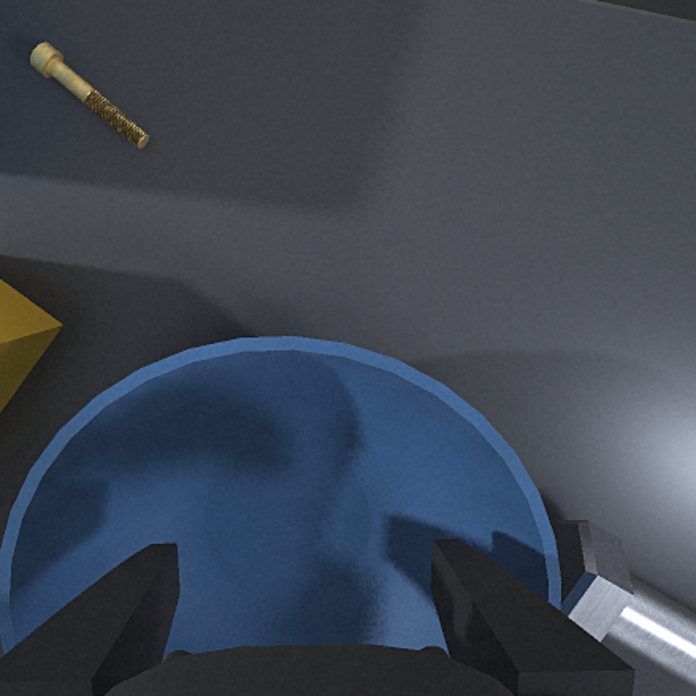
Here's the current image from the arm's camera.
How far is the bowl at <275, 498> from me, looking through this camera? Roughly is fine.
~7 in
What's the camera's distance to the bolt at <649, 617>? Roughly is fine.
~6 in
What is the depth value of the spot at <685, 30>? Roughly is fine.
~6 in
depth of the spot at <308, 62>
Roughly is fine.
~6 in
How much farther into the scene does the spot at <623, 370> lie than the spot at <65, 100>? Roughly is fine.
~1 in
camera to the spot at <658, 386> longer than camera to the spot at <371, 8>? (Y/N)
Y
